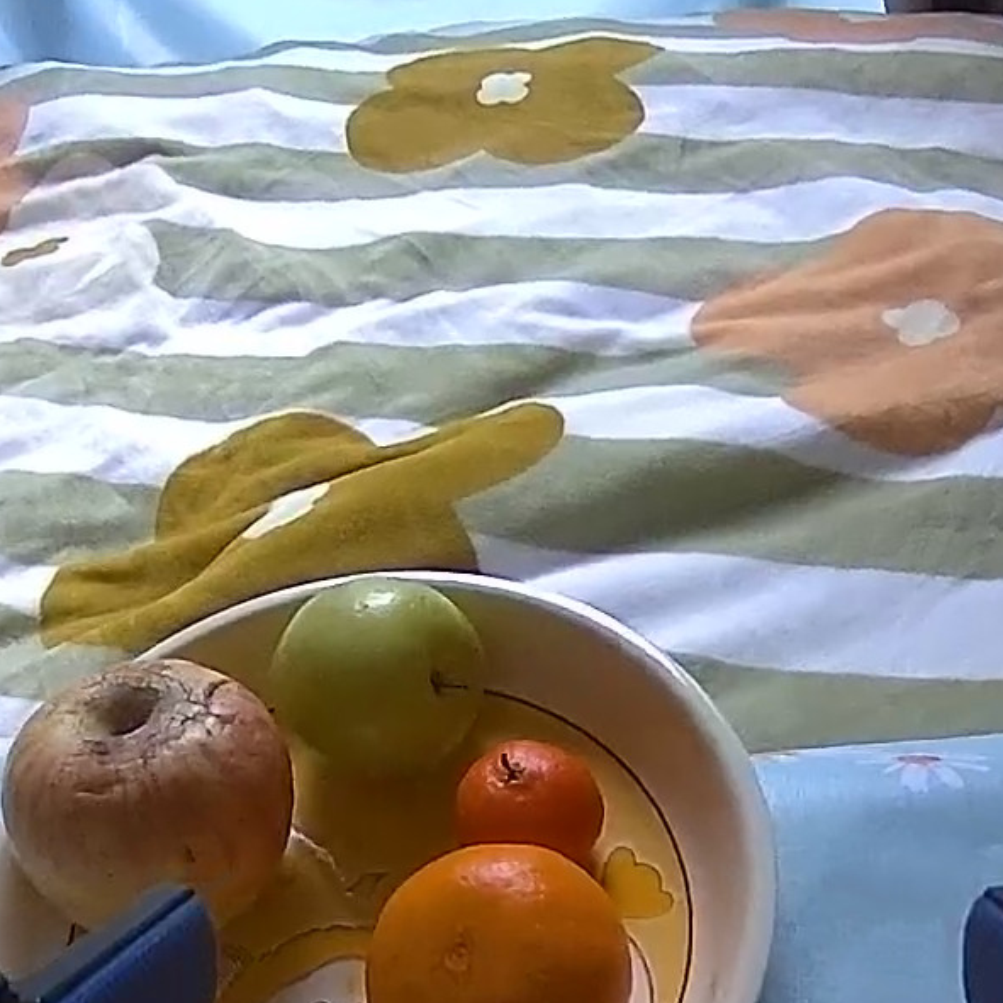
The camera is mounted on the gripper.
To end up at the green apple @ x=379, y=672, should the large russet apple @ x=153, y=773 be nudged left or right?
Right

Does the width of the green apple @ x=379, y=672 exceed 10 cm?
No

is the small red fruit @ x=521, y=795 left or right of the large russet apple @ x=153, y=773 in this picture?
Right

